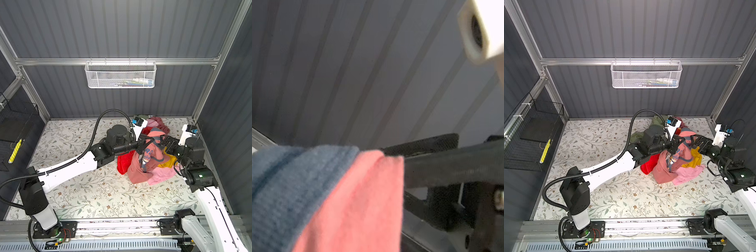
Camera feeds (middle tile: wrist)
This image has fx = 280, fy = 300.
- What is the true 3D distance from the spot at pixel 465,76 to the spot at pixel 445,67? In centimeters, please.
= 3.2
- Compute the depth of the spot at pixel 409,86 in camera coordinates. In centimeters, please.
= 51.4
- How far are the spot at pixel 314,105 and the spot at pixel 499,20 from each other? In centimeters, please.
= 47.6
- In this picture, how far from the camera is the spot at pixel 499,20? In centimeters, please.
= 15.1
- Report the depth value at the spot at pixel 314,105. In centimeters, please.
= 58.6
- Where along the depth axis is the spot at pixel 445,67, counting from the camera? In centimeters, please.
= 48.6
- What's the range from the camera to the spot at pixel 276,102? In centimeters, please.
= 61.1
